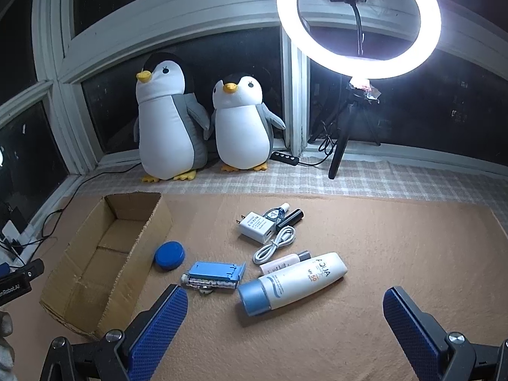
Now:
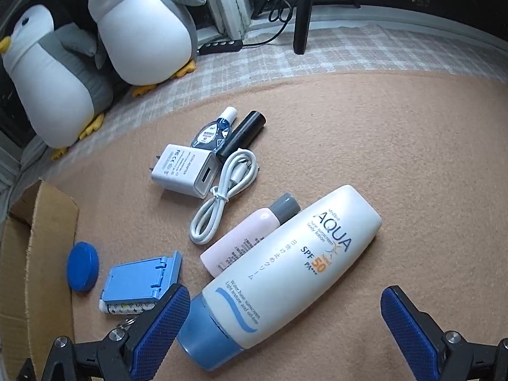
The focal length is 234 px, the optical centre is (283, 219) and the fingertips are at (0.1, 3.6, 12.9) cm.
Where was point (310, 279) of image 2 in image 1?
[309, 283]
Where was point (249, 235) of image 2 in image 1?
[285, 262]
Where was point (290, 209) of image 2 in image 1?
[306, 256]
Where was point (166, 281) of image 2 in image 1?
[235, 274]
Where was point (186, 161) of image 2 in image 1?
[261, 223]
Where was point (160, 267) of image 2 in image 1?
[232, 267]
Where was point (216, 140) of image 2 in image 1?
[277, 218]
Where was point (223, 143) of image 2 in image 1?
[280, 221]
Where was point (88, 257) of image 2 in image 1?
[180, 250]
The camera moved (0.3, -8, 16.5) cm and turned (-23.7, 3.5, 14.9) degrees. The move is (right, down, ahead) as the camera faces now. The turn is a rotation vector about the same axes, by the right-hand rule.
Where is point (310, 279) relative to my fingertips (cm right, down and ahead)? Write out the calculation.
In image 1: (309, 283)
Lens distortion: small
With the camera's turn undone = (309, 283) rotated by (23.7, -3.5, -14.9) degrees = (297, 179)
Parallax in y = 179 - 279 = -100 px
Pixels from centre = 179 - 219 = -40 px
Depth = (focal length × move down - pixels from centre × move ahead) / parallax = (234 × (-8) - (-40) × 16.5) / (-100) = (-1872 - (-660)) / (-100) = -1212 / (-100) = 12.1 cm
Right of the camera = (x - centre x) × depth / focal length = (310 - 283) × 12.1 / 234 = 1.4 cm
Down from the camera = (y - centre y) × depth / focal length = (279 - 219) × 12.1 / 234 = 3.1 cm
From the fingertips = (right, down, depth) - fingertips = (1.4, 3.1, 12.1) - (0.1, 3.6, 12.9) = (1.3, -0.5, -0.8) cm
Would closing now pinch that exact spot? yes
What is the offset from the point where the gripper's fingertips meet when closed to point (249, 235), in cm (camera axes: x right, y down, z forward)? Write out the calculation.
In image 1: (285, 262)
Lens distortion: small
With the camera's turn undone = (285, 262) rotated by (23.7, -3.5, -14.9) degrees = (269, 165)
Parallax in y = 165 - 235 = -70 px
Pixels from centre = 165 - 219 = -54 px
Depth = (focal length × move down - pixels from centre × move ahead) / parallax = (234 × (-8) - (-54) × 16.5) / (-70) = (-1872 - (-891)) / (-70) = -981 / (-70) = 14.0 cm
Right of the camera = (x - centre x) × depth / focal length = (249 - 283) × 14.0 / 234 = -2.0 cm
Down from the camera = (y - centre y) × depth / focal length = (235 - 219) × 14.0 / 234 = 1.0 cm
From the fingertips = (right, down, depth) - fingertips = (-2.0, 1.0, 14.0) - (0.1, 3.6, 12.9) = (-2.1, -2.6, 1.1) cm
Would closing now pinch that exact spot? no
